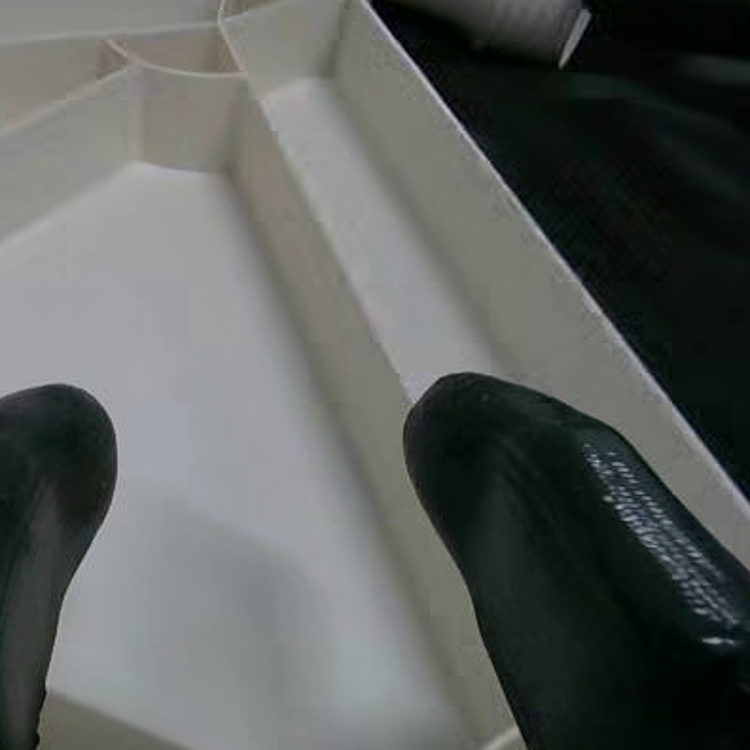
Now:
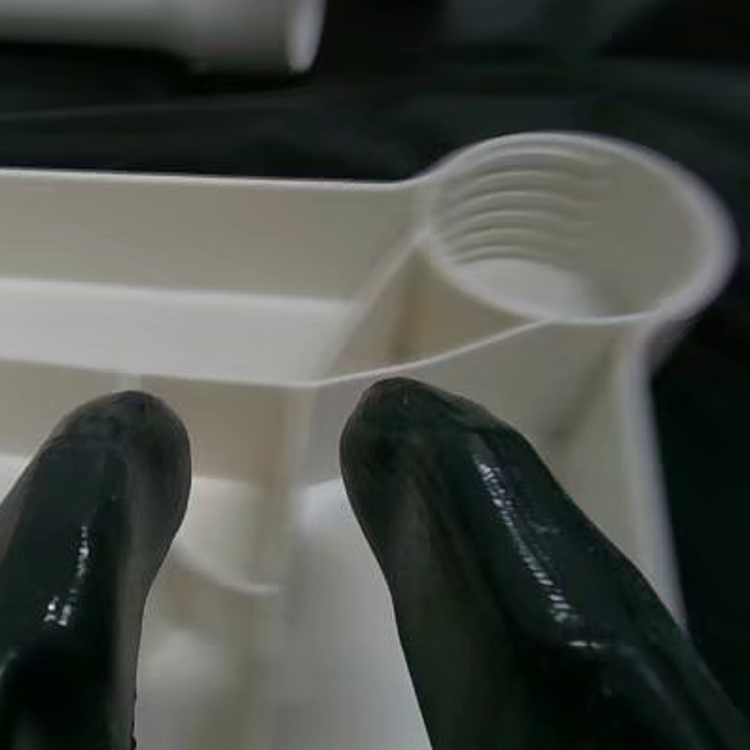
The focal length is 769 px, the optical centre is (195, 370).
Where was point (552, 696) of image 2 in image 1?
on the gripper
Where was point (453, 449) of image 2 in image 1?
on the gripper
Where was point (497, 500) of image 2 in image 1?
on the gripper
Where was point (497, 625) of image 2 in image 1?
on the gripper
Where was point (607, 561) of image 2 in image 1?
on the gripper
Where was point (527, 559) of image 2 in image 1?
on the gripper
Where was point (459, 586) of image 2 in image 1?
on the gripper
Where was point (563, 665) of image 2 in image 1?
on the gripper
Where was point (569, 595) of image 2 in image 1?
on the gripper
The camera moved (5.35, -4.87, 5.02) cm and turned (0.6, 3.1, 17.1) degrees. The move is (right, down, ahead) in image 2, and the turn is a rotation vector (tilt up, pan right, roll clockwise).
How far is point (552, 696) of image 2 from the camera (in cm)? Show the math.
In image 1: it moves with the camera, so can't triangulate
Depth ≈ 5.6 cm
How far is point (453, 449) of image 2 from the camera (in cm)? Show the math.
In image 1: it moves with the camera, so can't triangulate
Depth ≈ 7.3 cm
